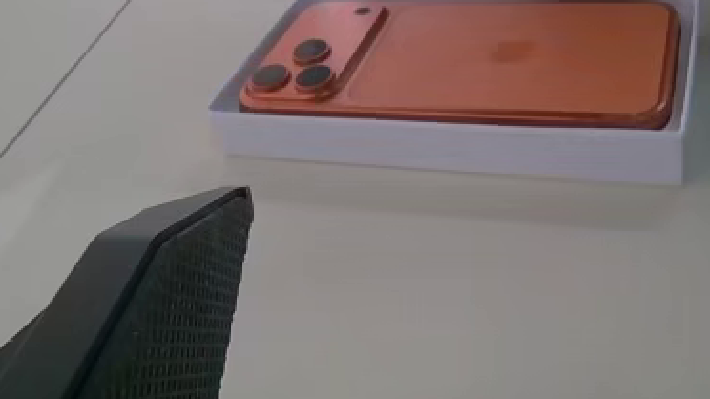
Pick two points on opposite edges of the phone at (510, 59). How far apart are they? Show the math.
Real size ≈ 15.8 cm
Opposite edges: (267, 51), (675, 66)
Size in pixels = √((675 − 267)² + (66 − 51)²) = 408 px
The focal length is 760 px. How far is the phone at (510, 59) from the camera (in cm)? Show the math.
Depth = focal length × real size / size in pixels = 760 × 15.8 / 408 = 29.4 cm
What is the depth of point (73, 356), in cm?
6.1
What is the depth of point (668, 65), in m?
0.249
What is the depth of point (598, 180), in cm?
25.0
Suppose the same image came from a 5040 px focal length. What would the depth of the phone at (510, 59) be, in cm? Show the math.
Depth = focal length × real size / size in pixels = 5040 × 15.8 / 408 = 195.2 cm
